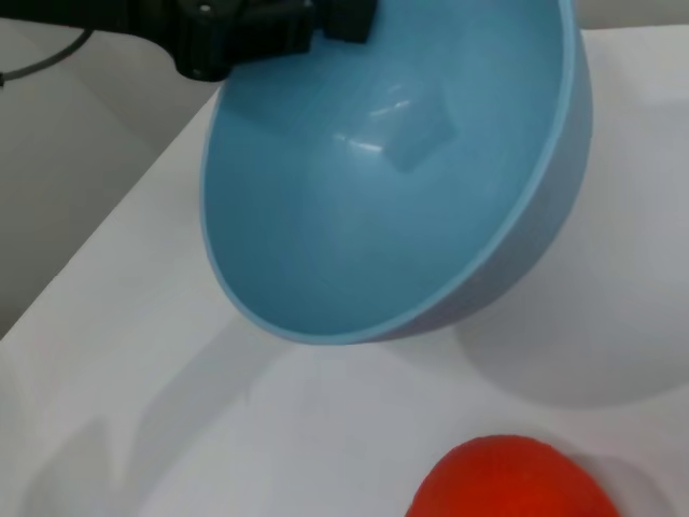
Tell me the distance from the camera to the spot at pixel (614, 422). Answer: 27.2 cm.
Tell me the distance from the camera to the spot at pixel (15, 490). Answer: 45.3 cm.
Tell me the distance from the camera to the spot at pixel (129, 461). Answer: 41.4 cm.
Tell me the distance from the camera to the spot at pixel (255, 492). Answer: 35.3 cm.
